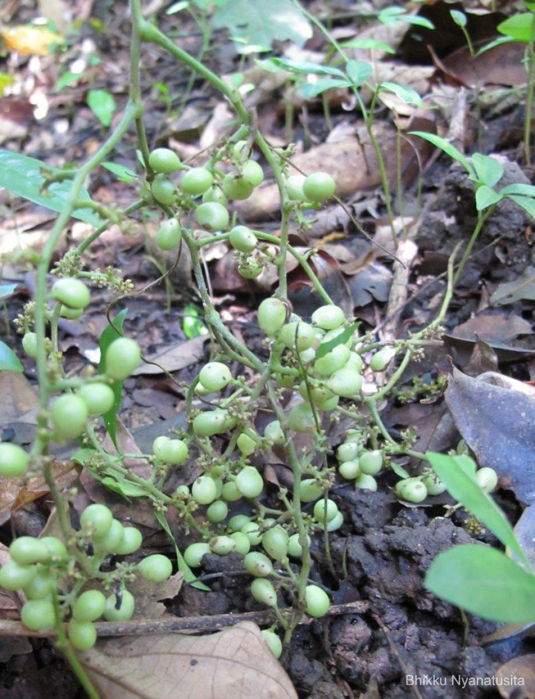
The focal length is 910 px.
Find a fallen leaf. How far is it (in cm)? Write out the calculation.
Position in the image: (174, 357)
Edge pixels: (132, 374), (207, 339)
Size in the image = sqrt((207 - 132)**2 + (374 - 339)**2) = 83 px
Actual size ~ 4.0 cm
Distance = focal length * actual size / size in the image = 910 * 4.0 / 83 = 43.9 cm
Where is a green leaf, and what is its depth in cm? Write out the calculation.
Position in the image: (115, 385)
Edge pixels: (115, 447), (116, 314)
Size in the image = sqrt((116 - 115)**2 + (447 - 314)**2) = 133 px
Actual size ~ 4.8 cm
Distance = focal length * actual size / size in the image = 910 * 4.8 / 133 = 32.8 cm
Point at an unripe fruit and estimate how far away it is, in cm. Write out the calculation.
Position in the image: (213, 423)
Edge pixels: (193, 427), (235, 418)
Size in the image = sqrt((235 - 193)**2 + (427 - 418)**2) = 43 px
Actual size ~ 1.4 cm
Distance = focal length * actual size / size in the image = 910 * 1.4 / 43 = 29.6 cm
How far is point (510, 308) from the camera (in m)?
0.419
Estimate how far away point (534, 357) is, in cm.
38.7
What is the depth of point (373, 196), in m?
0.514
